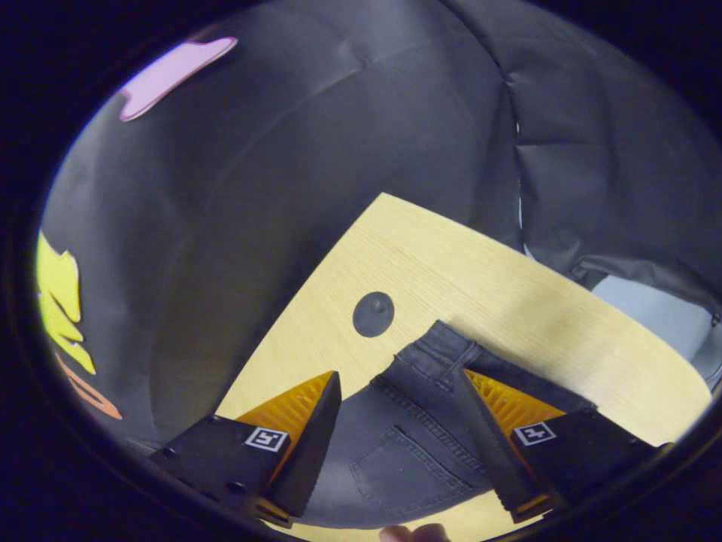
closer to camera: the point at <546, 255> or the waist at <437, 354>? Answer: waist at <437, 354>
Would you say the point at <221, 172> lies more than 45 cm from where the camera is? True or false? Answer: False
